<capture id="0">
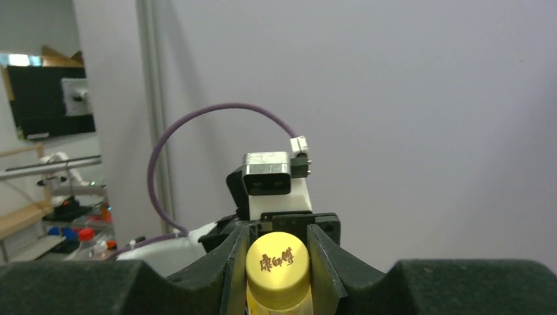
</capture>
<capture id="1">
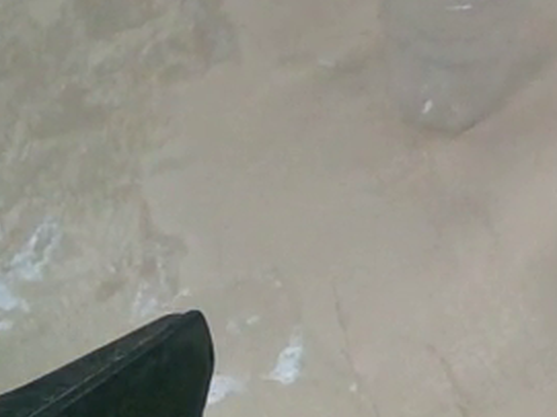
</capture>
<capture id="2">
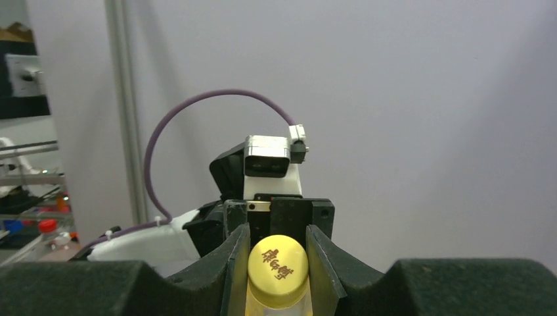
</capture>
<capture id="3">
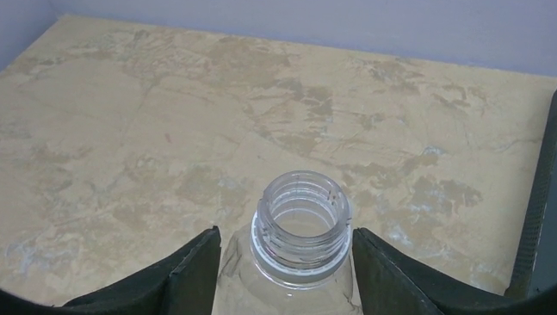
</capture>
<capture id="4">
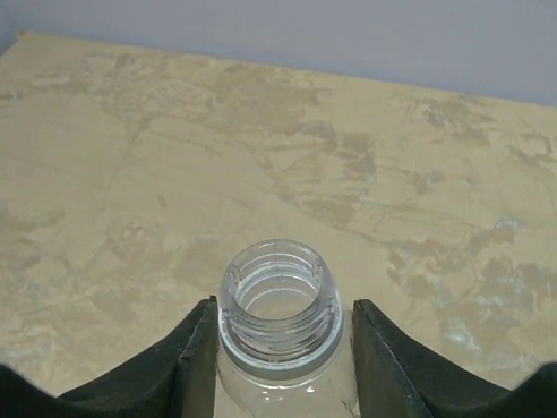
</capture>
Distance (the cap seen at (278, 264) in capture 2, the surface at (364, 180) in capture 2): 0.620 meters
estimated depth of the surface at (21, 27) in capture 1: 0.513 meters
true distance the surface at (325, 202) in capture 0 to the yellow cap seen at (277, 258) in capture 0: 0.586 meters
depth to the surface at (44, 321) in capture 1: 0.473 meters
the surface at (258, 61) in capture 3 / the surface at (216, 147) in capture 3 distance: 0.141 meters
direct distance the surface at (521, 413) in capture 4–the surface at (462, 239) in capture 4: 0.343 meters
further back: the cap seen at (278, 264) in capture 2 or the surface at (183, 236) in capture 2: the surface at (183, 236) in capture 2
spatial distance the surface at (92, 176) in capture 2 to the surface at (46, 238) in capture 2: 0.269 meters
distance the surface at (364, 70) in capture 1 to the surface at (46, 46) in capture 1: 0.166 meters
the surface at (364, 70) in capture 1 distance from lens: 0.486 meters
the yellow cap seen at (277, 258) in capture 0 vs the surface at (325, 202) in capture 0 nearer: the yellow cap seen at (277, 258) in capture 0
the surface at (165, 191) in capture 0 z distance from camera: 0.709 meters
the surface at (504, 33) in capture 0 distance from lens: 0.532 meters
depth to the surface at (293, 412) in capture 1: 0.448 meters
